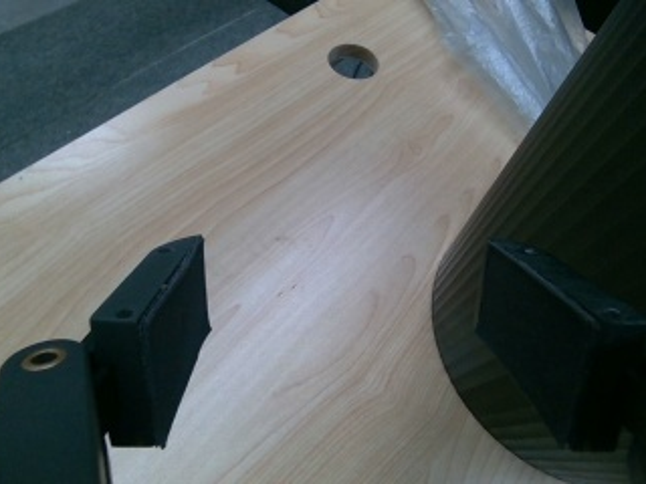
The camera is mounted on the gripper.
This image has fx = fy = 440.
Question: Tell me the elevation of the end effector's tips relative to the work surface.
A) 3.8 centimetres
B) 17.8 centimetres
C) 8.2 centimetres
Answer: B) 17.8 centimetres

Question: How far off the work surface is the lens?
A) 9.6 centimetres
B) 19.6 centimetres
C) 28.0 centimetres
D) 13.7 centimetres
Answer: C) 28.0 centimetres

